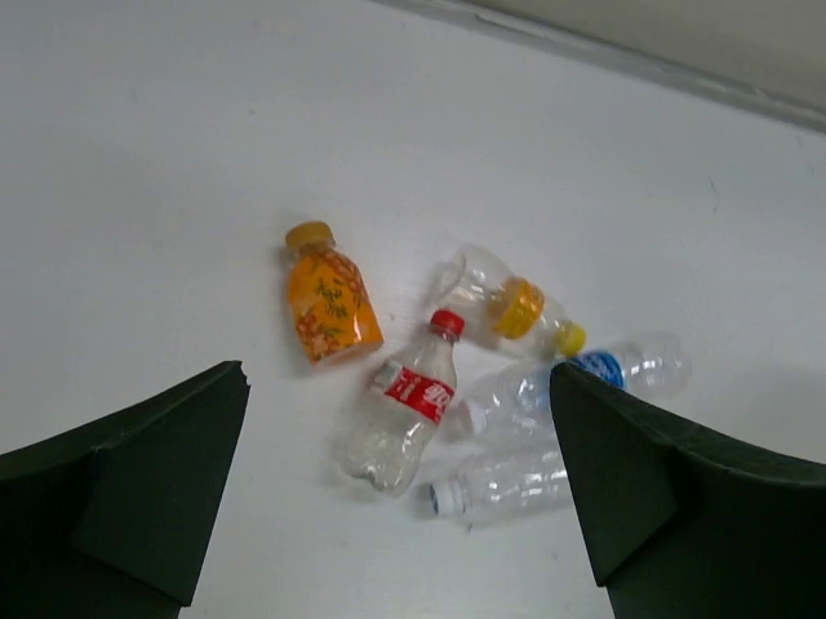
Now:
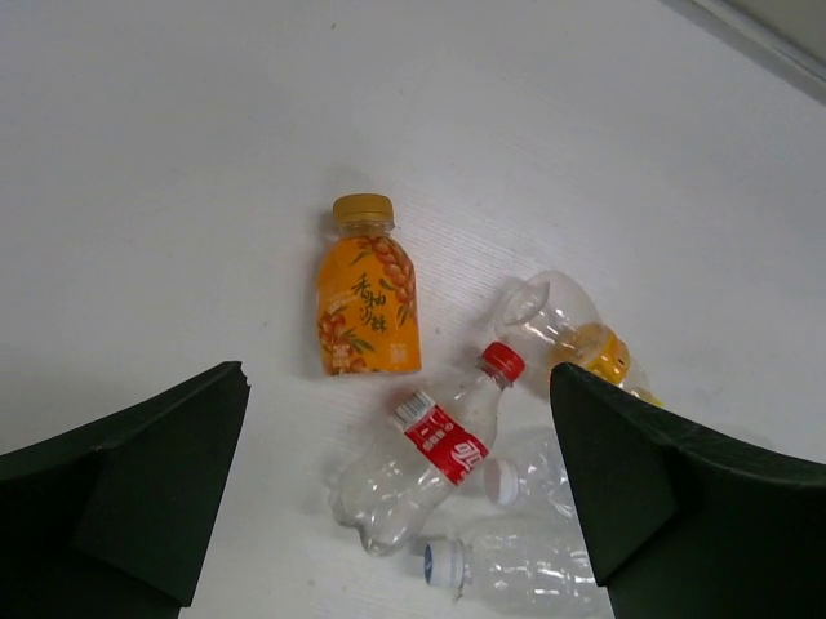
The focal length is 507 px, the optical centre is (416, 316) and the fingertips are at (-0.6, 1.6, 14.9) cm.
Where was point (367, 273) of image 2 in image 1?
[322, 277]
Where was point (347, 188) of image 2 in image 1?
[292, 224]
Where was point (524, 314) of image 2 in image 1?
[452, 282]
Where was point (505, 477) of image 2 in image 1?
[474, 412]
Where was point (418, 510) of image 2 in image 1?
[412, 450]
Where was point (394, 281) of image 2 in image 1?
[344, 278]
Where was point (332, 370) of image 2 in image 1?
[315, 357]
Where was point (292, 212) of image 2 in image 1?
[253, 253]
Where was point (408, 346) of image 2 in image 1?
[368, 323]
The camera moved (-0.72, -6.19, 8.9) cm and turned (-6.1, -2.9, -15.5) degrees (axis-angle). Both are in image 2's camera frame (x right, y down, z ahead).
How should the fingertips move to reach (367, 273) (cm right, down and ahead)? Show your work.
Match in image 1: (322, 277)
Lens distortion: small
Corrected for the turn = (322, 277) rotated by (6.1, 2.9, 15.5) degrees = (368, 203)
Parallax in y = 203 − 273 = -70 px
Pixels from centre = 203 − 316 = -113 px
Depth = (focal length × move down − pixels from centre × move ahead) ÷ parallax = (507 × (-6.19) − (-113) × 8.9) ÷ (-70) = (-3138.33 − (-1005.7)) ÷ (-70) = -2132.63 ÷ (-70) = 30.5 cm
Right of the camera = (x − centre x) × depth ÷ focal length = (367 − 416) × 30.5 ÷ 507 = -2.9 cm
Down from the camera = (y − centre y) × depth ÷ focal length = (273 − 316) × 30.5 ÷ 507 = -2.6 cm
From the fingertips = (right, down, depth) − fingertips = (-2.9, -2.6, 30.5) − (-0.6, 1.6, 14.9) = (-2.3, -4.2, 15.6) cm
Between the fingers? no
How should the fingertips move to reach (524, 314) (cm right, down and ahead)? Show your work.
Match in image 1: (452, 282)
Lens distortion: small
Corrected for the turn = (452, 282) rotated by (6.1, 2.9, 15.5) degrees = (493, 242)
Parallax in y = 242 − 314 = -72 px
Pixels from centre = 242 − 316 = -74 px
Depth = (focal length × move down − pixels from centre × move ahead) ÷ parallax = (507 × (-6.19) − (-74) × 8.9) ÷ (-72) = (-3138.33 − (-658.6)) ÷ (-72) = -2479.73 ÷ (-72) = 34.4 cm
Right of the camera = (x − centre x) × depth ÷ focal length = (524 − 416) × 34.4 ÷ 507 = 7.3 cm
Down from the camera = (y − centre y) × depth ÷ focal length = (314 − 316) × 34.4 ÷ 507 = -0.1 cm
From the fingertips = (right, down, depth) − fingertips = (7.3, -0.1, 34.4) − (-0.6, 1.6, 14.9) = (7.9, -1.7, 19.5) cm
Between the fingers? no
